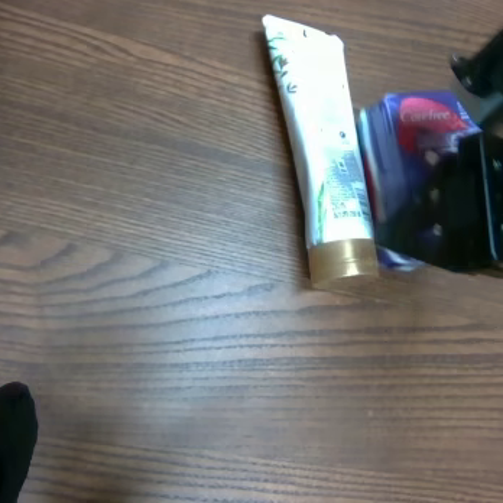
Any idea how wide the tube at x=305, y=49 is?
4.9 centimeters
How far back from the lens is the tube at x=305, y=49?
35.7 centimeters
